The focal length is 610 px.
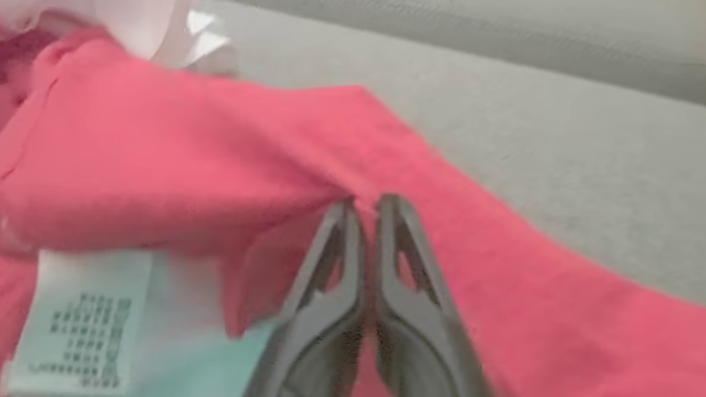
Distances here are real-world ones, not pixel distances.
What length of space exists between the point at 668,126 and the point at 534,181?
0.392ft

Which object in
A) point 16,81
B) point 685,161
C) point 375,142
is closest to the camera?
point 375,142

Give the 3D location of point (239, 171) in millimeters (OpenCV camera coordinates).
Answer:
(-32, -8, 174)

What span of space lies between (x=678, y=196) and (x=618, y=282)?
0.340 ft

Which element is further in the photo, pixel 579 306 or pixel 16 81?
pixel 16 81

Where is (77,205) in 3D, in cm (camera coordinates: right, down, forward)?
(-7.6, 0.2, 17.0)

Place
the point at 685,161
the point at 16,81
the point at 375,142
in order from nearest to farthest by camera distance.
1. the point at 375,142
2. the point at 16,81
3. the point at 685,161

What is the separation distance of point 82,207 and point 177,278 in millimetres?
50

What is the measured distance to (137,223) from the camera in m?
0.170

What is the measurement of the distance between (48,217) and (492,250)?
13.7 cm

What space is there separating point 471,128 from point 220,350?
0.175 metres

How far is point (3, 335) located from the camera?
0.185m

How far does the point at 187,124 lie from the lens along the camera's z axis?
192mm

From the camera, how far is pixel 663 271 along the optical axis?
0.238 metres

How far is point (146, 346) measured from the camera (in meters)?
0.194

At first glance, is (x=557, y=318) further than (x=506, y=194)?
No

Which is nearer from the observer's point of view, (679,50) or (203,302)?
(203,302)

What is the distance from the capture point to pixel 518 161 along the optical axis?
291 millimetres

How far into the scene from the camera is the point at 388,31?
1.909 feet

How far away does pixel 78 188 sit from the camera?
0.172m

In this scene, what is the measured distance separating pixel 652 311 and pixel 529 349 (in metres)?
0.044

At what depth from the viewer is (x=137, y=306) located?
0.201m

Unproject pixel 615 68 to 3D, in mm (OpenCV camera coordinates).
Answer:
(238, -118, 541)
